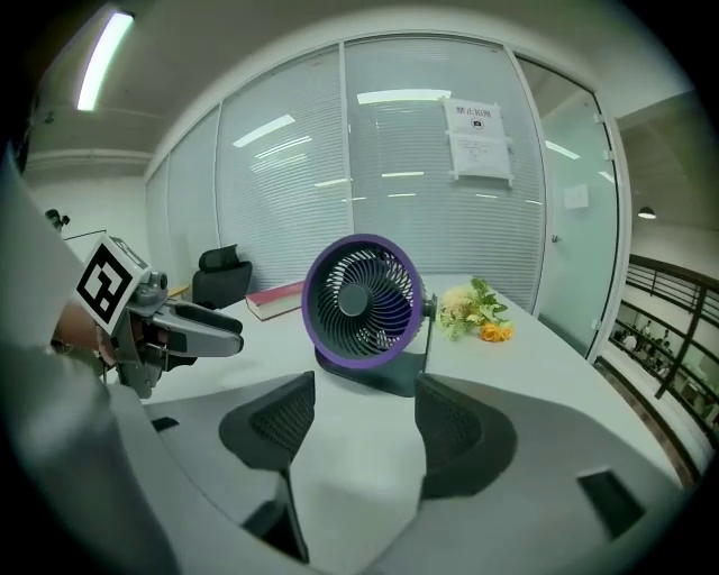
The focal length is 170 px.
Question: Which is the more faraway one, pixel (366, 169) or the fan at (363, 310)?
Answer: Pixel (366, 169).

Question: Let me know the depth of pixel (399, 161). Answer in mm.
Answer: 724 millimetres.

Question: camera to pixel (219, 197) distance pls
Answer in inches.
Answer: 38.9 inches.

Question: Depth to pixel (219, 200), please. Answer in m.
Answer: 0.996 metres.

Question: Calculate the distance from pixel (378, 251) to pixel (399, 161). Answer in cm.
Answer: 84.1 centimetres.

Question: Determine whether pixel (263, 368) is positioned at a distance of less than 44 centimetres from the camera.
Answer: Yes.

